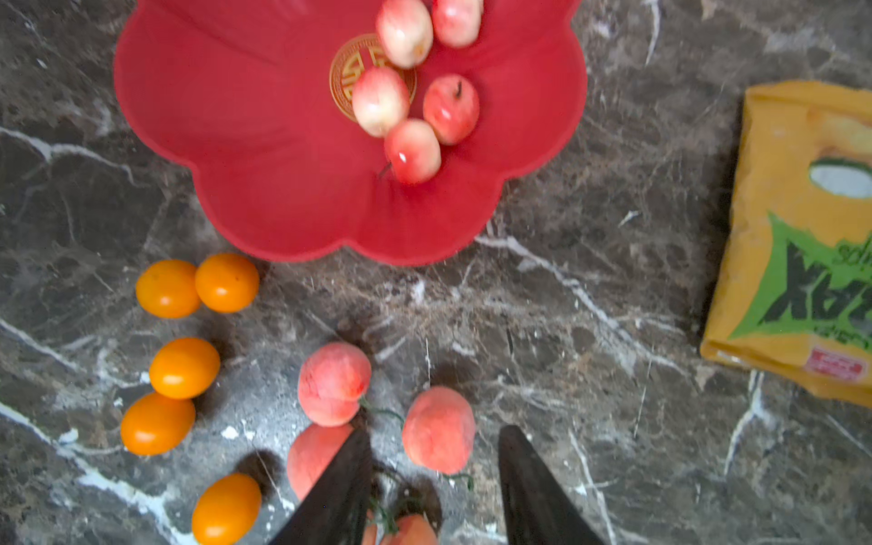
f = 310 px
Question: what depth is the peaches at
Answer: ~163 mm

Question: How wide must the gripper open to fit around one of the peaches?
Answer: ~36 mm

